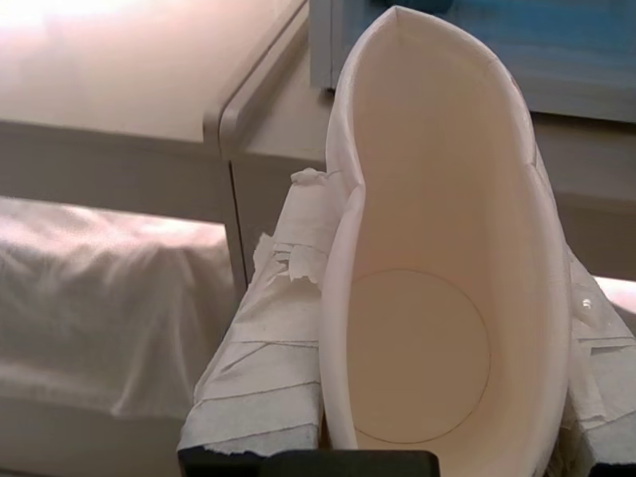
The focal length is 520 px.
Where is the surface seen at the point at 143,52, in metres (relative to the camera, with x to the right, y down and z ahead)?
(-0.200, -0.215, 0.618)

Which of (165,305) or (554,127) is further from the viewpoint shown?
(165,305)

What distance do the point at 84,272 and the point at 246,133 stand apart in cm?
46.1

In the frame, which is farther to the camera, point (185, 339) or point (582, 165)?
point (185, 339)

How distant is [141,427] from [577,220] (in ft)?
2.50

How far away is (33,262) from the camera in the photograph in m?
0.83

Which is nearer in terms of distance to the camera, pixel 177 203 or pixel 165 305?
pixel 177 203

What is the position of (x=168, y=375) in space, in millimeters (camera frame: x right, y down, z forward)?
(-223, 207, 811)

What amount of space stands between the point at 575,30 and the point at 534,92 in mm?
137

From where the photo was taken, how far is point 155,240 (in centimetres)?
78.1

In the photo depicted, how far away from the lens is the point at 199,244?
0.78 m

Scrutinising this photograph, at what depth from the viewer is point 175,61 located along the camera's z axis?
1.967ft

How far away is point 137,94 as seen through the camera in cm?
53.7

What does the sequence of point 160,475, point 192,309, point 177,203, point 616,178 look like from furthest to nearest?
point 160,475
point 192,309
point 177,203
point 616,178

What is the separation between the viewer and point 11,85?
54.9cm

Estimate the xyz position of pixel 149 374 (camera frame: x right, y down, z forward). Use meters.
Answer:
(-0.255, 0.206, 0.819)

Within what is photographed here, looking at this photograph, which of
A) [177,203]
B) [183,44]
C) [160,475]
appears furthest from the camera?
[160,475]

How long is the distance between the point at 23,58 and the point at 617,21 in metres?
0.67

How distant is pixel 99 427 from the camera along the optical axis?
3.014 feet

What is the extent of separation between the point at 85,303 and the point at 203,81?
0.44 metres

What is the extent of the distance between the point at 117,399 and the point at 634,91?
81.3cm

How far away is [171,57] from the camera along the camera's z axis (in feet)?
2.01

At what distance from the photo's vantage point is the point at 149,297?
2.598 feet
